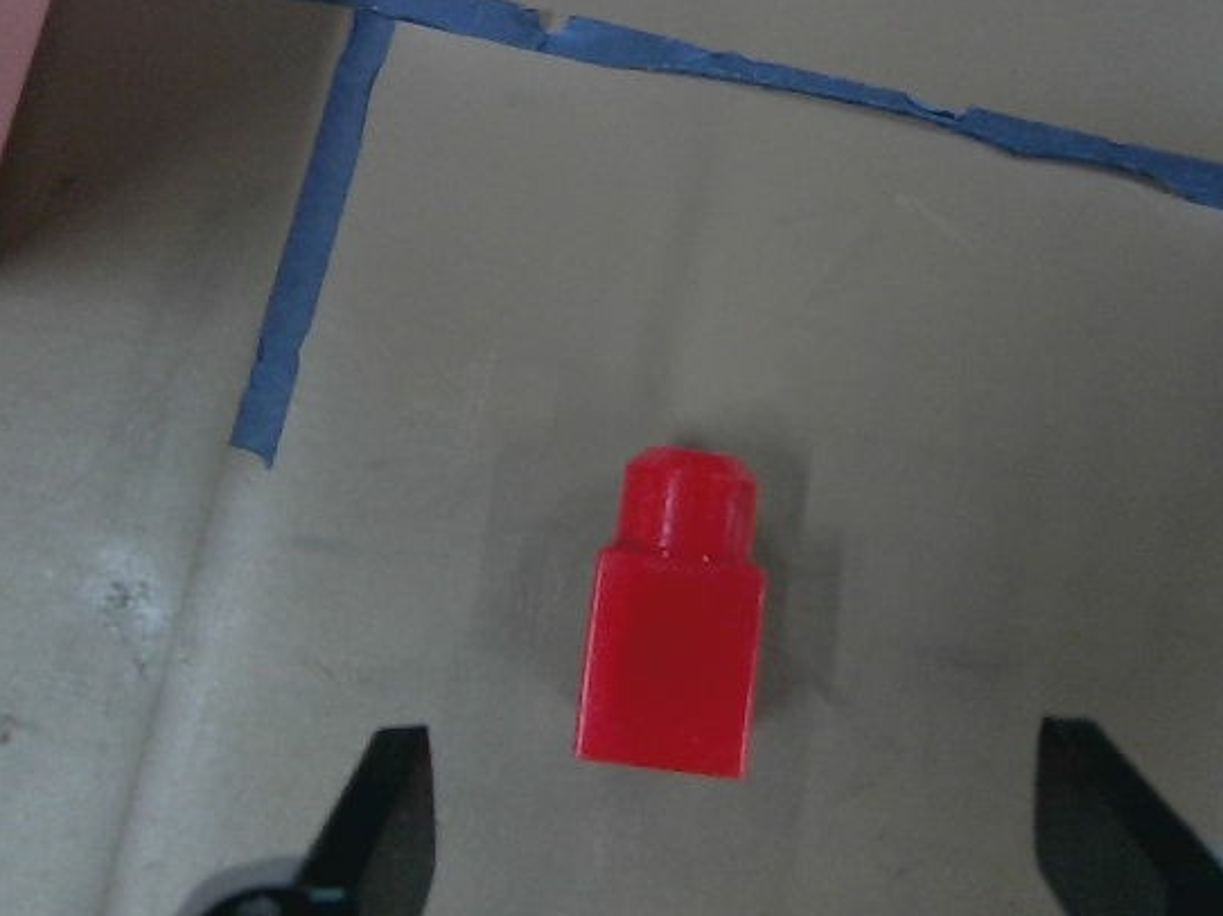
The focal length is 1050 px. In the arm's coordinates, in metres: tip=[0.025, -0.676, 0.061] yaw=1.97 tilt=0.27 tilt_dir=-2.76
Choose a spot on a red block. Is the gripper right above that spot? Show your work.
Red block: pixel (671, 673)
Going straight down, the gripper lands at: (718, 722)
Gap right in the picture ≈ -0.009 m
Gap up in the picture ≈ 0.009 m
Picture right, in the arm's axes = (cos(yaw), sin(yaw)) = (cos(1.97), sin(1.97)) = (-0.389, 0.921)
Picture up, in the arm's axes = (-sin(yaw), cos(yaw)) = (-0.921, -0.389)
Move = gap right × picture right + gap up × picture up = -0.009 × (-0.389, 0.921) + 0.009 × (-0.921, -0.389) = (-0.005, -0.012) m
Goal = tip + move = (0.025, -0.676) + (-0.005, -0.012) = (0.020, -0.688) m
Length of the move = √((-0.005)² + (-0.012)²) = 0.013 m
Lined up (within 0.02 m)? 0.013 < 0.02, so yes
